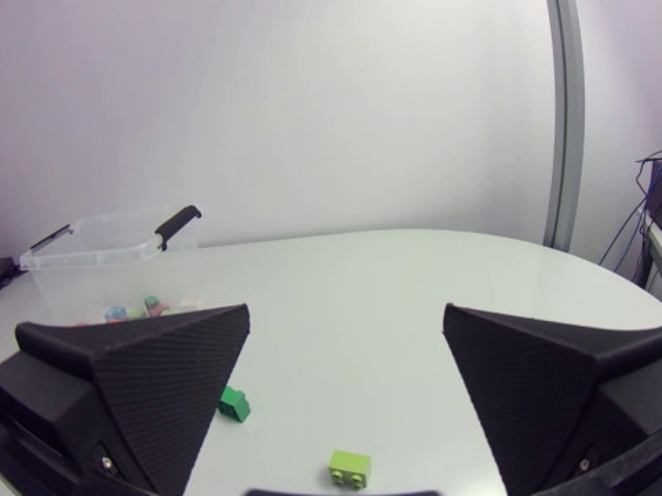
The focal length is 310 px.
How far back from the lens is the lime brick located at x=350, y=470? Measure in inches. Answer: 8 inches.
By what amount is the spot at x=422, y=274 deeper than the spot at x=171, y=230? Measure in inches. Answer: 8 inches.
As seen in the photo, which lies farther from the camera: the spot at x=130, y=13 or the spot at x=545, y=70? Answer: The spot at x=545, y=70.
